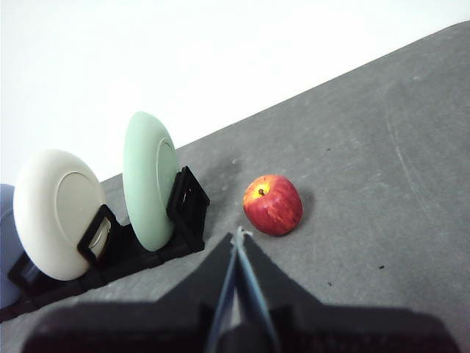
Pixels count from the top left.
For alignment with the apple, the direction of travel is right.
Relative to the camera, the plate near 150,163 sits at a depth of 40.6 cm.
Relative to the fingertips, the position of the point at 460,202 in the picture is higher.
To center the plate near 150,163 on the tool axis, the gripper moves 11.1 cm left and 6.1 cm down.
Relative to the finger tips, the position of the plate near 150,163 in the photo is higher.
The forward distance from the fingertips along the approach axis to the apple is 23.9 cm.
